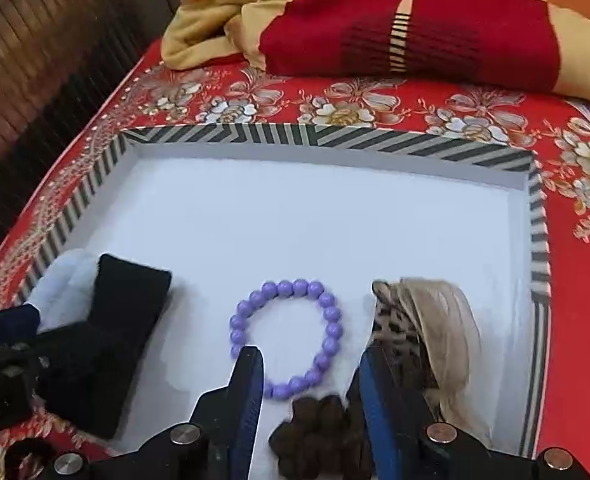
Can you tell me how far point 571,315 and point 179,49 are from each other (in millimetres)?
468

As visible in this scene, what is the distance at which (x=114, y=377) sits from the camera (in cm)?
18.8

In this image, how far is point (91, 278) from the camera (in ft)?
0.765

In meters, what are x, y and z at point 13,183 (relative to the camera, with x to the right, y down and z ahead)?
(-0.392, -0.084, 0.440)

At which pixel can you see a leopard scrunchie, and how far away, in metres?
(428, 324), 0.162 metres

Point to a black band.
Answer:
[117, 324]

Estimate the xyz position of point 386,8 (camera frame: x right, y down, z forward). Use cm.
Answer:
(8.2, -21.3, 30.8)

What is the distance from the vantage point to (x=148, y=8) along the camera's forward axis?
1.921 feet

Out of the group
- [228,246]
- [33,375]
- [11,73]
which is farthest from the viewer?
[11,73]

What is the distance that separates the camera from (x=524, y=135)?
0.258 metres

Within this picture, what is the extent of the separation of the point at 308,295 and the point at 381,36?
0.740 feet

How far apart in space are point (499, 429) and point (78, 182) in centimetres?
40.8

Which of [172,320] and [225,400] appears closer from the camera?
[225,400]

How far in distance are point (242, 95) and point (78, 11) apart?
1.207 ft

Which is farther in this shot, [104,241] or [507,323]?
[104,241]

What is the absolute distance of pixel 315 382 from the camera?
18.9cm

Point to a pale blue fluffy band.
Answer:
(63, 286)

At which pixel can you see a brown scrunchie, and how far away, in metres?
(319, 434), 0.158 metres

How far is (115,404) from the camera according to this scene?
18.2 cm

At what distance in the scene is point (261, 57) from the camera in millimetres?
359

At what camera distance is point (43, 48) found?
43.0 cm

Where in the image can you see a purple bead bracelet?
[285, 336]
